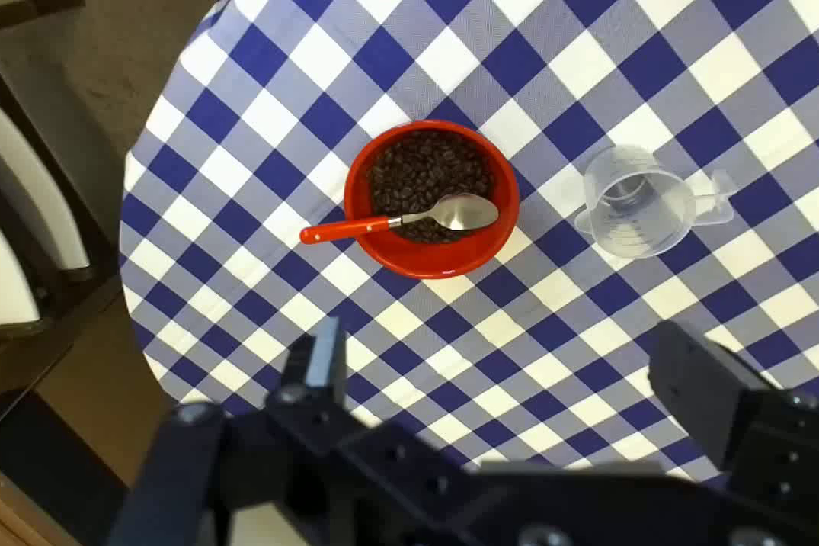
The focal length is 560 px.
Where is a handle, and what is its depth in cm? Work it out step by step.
Location: (345, 229)
Opposite edges: (300, 237), (389, 222)
Span in pixels = √((389 − 300)² + (237 − 222)²) = 90 px
Actual span ≈ 8.8 cm
Distance = focal length × actual span / span in pixels = 560 × 8.8 / 90 = 54.8 cm
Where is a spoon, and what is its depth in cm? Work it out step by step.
Location: (463, 212)
Opposite edges: (323, 224), (497, 208)
Span in pixels = √((497 − 323)² + (224 − 208)²) = 175 px
Actual span ≈ 17.2 cm
Distance = focal length × actual span / span in pixels = 560 × 17.2 / 175 = 55.0 cm
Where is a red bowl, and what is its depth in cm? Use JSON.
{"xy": [419, 260], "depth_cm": 59.9}
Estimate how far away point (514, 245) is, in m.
0.602
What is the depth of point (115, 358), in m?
1.416
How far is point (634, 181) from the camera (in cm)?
54.4
